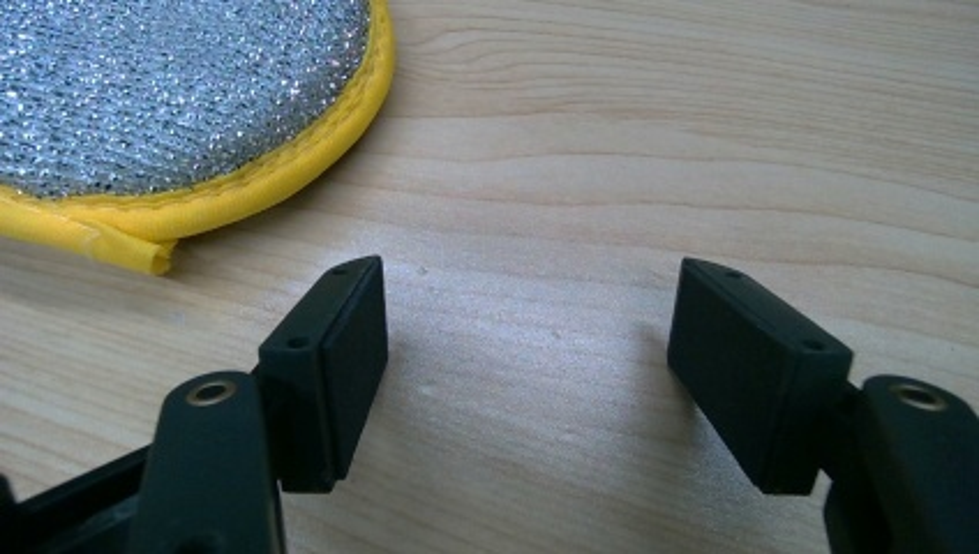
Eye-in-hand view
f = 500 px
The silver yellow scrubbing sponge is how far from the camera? about 102 millimeters
